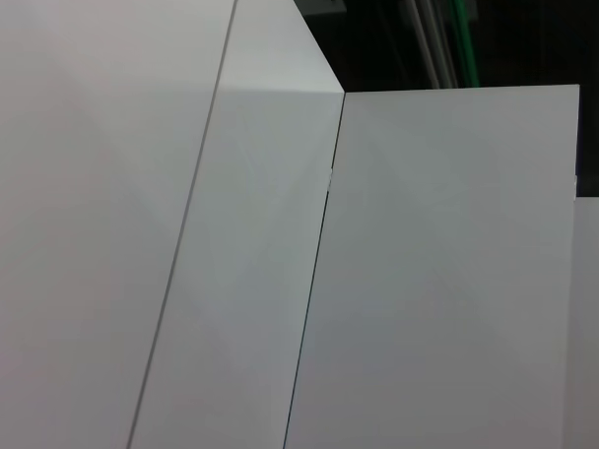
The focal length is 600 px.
Operator: What's the distance to pixel <329, 120> from the camera position, in millimetres? Leave out the unit.
Robot: 1100
Operator: What's the distance to pixel <135, 314> from the camera position, in millimetres? Leave out the unit.
Robot: 596
Operator: What's the distance to pixel <156, 180> from the camera position, in millimetres? Leave out the unit.
Robot: 623
Operator: What's the distance to pixel <125, 303> from the camera position, in millimetres? Leave out the unit.
Robot: 583
